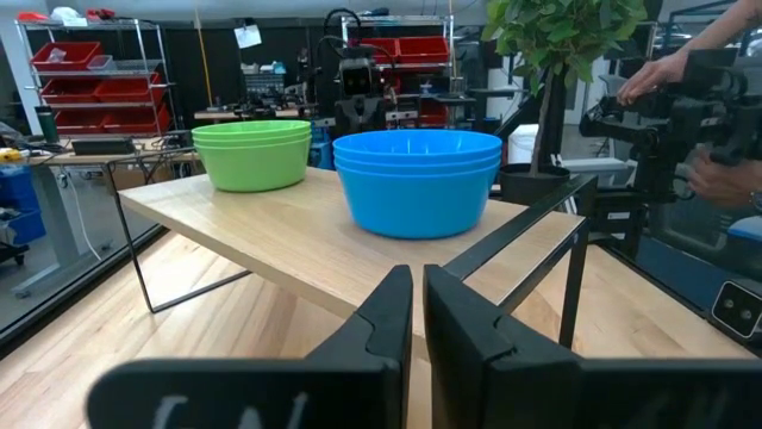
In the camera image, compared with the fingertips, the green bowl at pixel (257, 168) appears higher.
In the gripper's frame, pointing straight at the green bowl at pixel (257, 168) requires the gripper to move down.
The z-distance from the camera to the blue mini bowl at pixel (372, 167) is 23.0 cm.
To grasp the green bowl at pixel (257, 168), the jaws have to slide left.
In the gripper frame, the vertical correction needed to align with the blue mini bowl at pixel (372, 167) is 0.5 cm up.
